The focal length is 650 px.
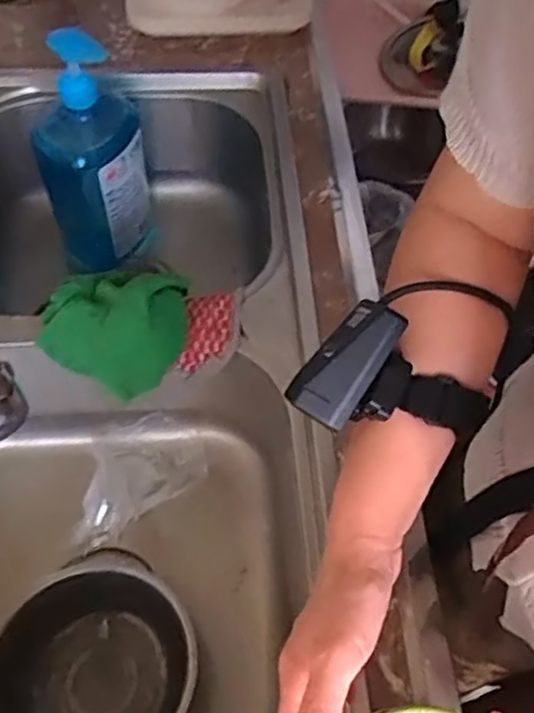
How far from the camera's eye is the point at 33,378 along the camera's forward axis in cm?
67.3

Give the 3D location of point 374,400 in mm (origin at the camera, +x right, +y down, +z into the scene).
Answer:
(56, 24, 342)

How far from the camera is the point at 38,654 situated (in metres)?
0.597

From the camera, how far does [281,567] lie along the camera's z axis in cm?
66.6

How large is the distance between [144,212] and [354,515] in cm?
58.3

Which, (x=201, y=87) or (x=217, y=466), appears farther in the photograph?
(x=201, y=87)

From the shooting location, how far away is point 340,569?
0.330 metres

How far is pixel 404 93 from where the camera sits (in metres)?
0.960

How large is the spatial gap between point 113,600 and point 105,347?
243 millimetres

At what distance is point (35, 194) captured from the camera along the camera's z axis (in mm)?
838

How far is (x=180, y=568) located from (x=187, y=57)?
618 mm

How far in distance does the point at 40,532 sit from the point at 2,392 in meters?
0.329

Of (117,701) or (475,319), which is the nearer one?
(475,319)

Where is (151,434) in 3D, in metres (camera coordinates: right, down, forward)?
(-0.123, 0.084, 0.691)

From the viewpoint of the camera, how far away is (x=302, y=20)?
83.3 centimetres

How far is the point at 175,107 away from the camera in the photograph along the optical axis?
799mm

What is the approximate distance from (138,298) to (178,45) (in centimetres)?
44.1

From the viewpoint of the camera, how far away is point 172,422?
0.687 meters

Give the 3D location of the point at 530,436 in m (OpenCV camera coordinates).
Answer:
(0.158, 0.049, 0.391)

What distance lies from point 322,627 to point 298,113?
0.611m

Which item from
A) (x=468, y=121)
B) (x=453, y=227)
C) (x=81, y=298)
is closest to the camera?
(x=468, y=121)

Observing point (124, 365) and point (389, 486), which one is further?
point (124, 365)

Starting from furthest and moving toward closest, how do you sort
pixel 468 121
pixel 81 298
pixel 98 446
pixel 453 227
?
pixel 98 446
pixel 81 298
pixel 453 227
pixel 468 121
